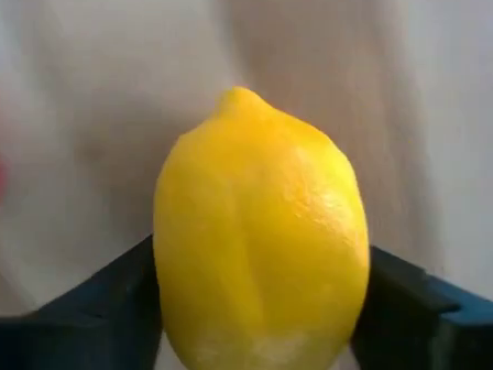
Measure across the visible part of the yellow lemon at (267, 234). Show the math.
Real size ≈ 4.5 cm
Edge pixels: (154, 234), (366, 234)
Size in the image = 366 - 154 = 212 px
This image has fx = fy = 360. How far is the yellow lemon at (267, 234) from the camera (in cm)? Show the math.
Depth = focal length · real size / size in the image = 360 · 4.5 / 212 = 7.6 cm
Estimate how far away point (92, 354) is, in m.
0.053
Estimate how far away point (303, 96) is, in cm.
10.0
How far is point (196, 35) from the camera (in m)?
0.092
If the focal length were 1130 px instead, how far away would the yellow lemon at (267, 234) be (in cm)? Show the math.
Depth = focal length · real size / size in the image = 1130 · 4.5 / 212 = 24.0 cm
